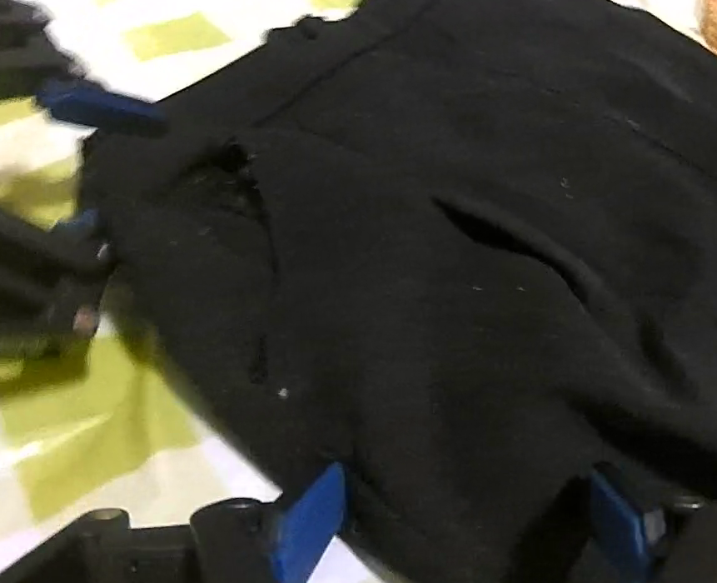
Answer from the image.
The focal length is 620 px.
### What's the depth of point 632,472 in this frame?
15.3 centimetres

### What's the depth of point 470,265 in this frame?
20.8 centimetres

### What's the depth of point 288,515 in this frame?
9.7 centimetres

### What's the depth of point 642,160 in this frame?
24.3 centimetres

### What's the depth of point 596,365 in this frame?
16.5 centimetres

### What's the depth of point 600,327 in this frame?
18.1 centimetres

